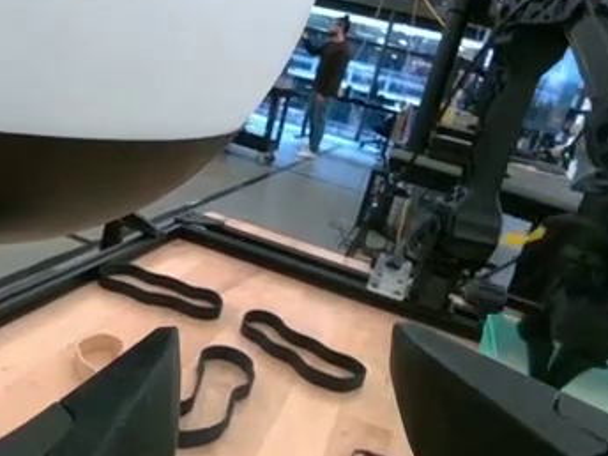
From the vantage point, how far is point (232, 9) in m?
0.134

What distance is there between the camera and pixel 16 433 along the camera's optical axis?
62mm

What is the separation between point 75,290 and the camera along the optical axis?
57.6cm

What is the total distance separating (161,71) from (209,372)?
42.1cm

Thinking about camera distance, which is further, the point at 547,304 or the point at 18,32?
the point at 547,304

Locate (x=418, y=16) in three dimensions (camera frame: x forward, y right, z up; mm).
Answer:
(4913, 920, 1740)

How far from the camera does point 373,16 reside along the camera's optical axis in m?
5.001

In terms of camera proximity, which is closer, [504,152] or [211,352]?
[211,352]

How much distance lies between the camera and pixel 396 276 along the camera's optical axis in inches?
32.21

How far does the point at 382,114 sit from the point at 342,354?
4723 mm

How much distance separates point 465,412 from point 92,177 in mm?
92

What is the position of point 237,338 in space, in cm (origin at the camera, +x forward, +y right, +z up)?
(58.3, -6.9, -11.3)

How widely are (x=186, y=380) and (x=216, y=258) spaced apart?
31.2 cm

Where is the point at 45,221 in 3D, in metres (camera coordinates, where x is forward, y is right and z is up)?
(0.137, -0.065, 0.002)

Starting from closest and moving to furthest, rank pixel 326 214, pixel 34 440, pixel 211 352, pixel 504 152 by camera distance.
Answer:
pixel 34 440 → pixel 211 352 → pixel 504 152 → pixel 326 214

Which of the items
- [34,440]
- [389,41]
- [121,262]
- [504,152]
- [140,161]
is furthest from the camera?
[389,41]

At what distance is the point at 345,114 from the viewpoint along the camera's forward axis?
206.10 inches

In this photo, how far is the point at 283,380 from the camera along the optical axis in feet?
1.735

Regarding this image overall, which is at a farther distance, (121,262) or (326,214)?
(326,214)

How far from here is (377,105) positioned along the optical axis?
512.8cm

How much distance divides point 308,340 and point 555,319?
0.754 ft

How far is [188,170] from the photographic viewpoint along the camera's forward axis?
157 mm

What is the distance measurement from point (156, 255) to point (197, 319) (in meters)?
0.168
